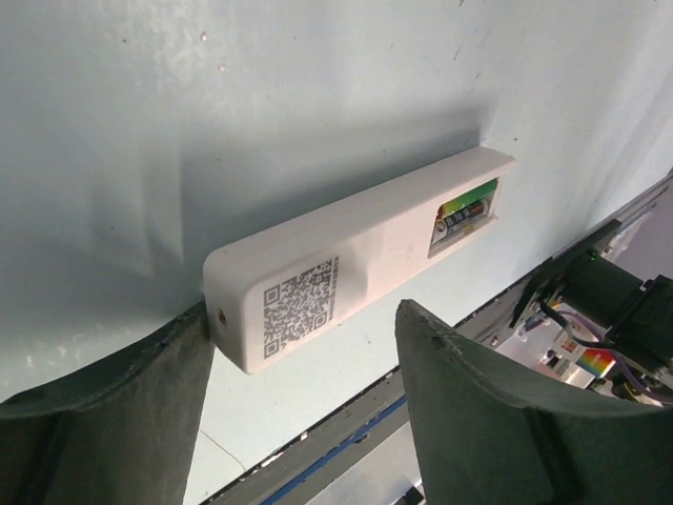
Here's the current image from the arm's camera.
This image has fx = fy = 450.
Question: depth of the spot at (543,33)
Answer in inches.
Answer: 7.6 in

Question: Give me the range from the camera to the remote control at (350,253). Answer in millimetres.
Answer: 139 mm

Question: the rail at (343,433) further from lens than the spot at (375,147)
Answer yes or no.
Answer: Yes

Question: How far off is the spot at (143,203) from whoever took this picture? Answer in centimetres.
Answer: 10.9 cm

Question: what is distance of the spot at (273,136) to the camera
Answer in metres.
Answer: 0.125 m

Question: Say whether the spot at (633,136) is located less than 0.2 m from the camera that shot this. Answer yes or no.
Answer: No

